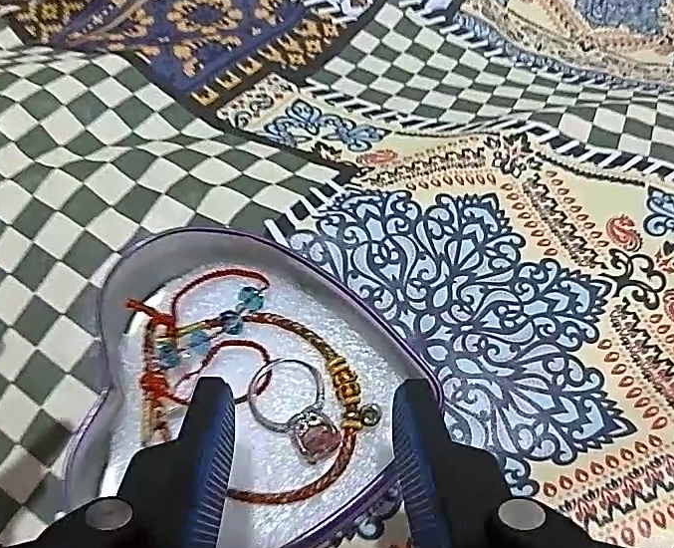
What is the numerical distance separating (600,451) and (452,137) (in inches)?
5.90

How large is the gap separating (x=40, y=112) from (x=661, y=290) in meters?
0.257

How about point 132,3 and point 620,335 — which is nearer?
point 620,335

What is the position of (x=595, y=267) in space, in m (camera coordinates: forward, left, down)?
(0.208, -0.093, -0.002)

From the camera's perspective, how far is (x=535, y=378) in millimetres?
183

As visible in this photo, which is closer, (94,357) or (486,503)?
(486,503)

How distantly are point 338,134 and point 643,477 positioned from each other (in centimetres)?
19.1

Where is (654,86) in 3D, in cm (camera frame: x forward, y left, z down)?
(31.6, -18.9, -10.8)

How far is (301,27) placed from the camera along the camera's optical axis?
328mm

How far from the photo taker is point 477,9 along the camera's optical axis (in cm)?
35.3

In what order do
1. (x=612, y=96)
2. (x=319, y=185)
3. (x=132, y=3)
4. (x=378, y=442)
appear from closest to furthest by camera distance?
(x=378, y=442)
(x=319, y=185)
(x=612, y=96)
(x=132, y=3)

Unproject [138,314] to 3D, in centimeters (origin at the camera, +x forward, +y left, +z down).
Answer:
(17.0, 5.7, 1.2)

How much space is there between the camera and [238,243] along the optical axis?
17.6 cm

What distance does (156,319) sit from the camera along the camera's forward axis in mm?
170

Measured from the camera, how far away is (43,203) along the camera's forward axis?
0.690ft

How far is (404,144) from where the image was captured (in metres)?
0.262

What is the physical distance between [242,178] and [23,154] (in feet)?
0.300

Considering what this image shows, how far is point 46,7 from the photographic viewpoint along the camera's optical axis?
0.955 ft

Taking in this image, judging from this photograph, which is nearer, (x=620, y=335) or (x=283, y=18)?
(x=620, y=335)

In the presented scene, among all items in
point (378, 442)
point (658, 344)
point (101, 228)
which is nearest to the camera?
point (378, 442)

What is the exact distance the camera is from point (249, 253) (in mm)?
177

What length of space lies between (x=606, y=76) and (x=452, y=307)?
0.737ft

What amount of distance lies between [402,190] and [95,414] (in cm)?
13.3
